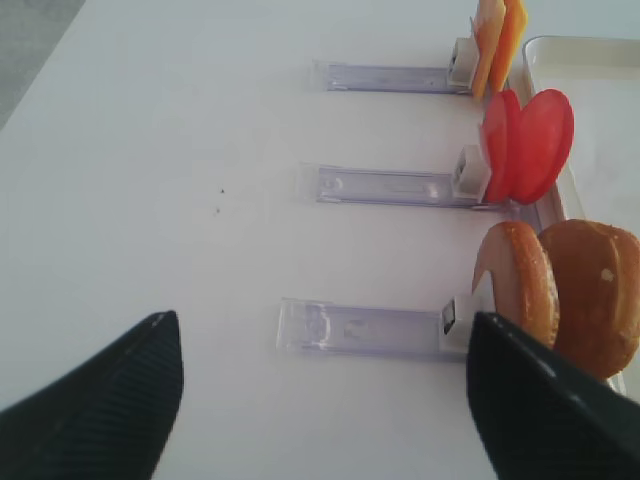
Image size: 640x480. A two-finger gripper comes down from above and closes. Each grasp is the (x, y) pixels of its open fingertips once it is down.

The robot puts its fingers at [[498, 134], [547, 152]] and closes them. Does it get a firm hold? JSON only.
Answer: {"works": false, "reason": "too_narrow"}

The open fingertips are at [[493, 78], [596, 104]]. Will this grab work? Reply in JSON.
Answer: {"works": false, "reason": "misses"}

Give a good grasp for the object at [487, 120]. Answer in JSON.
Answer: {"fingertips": [[469, 126], [578, 161]]}

